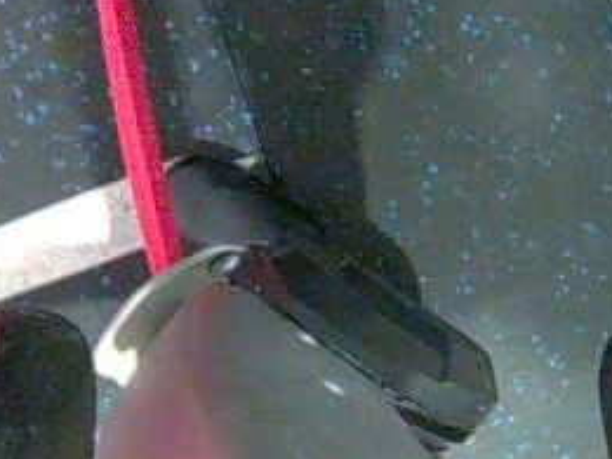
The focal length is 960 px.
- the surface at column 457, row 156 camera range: 25.0 in
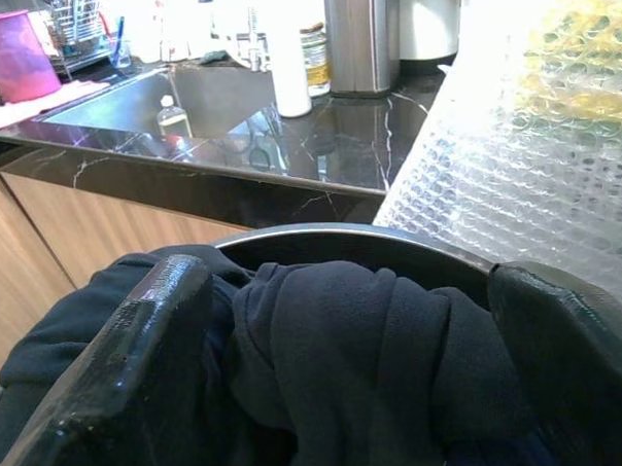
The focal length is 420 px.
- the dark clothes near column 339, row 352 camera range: 5.8 in
